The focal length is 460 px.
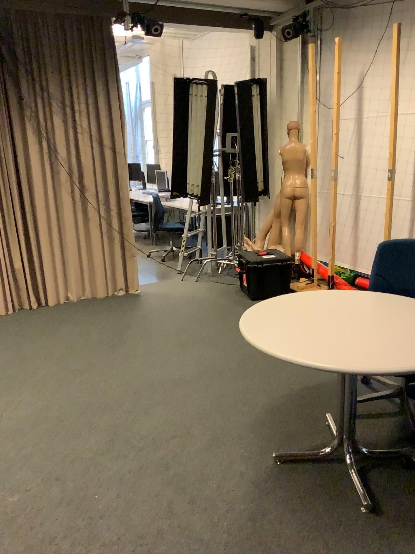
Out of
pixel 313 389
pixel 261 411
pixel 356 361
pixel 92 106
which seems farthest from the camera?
pixel 92 106

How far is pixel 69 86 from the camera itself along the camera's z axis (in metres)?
4.39

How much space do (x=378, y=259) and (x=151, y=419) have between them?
1.62 meters

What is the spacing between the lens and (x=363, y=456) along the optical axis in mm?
2215

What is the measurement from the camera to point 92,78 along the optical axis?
14.7 ft

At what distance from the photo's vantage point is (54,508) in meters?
2.02

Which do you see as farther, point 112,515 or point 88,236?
point 88,236

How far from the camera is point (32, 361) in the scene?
346 cm

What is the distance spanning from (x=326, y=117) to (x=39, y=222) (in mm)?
3044

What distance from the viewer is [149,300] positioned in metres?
4.75

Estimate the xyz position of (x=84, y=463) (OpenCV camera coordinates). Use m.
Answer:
(-0.61, 0.96, 2.30)

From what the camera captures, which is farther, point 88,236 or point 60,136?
point 88,236

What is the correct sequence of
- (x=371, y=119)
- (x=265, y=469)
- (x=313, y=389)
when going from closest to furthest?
(x=265, y=469), (x=313, y=389), (x=371, y=119)

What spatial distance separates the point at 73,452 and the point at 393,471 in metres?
1.59

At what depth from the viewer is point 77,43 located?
436cm

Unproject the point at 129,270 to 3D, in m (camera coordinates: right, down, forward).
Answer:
(-0.83, 0.00, 4.95)

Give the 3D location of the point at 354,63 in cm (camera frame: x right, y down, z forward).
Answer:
(143, -202, 445)

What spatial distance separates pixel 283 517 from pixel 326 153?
3.61 metres

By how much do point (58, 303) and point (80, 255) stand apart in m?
0.54

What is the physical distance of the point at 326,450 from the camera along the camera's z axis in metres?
2.28

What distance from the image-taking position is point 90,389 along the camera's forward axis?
3.01 metres

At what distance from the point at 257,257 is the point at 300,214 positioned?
0.70m
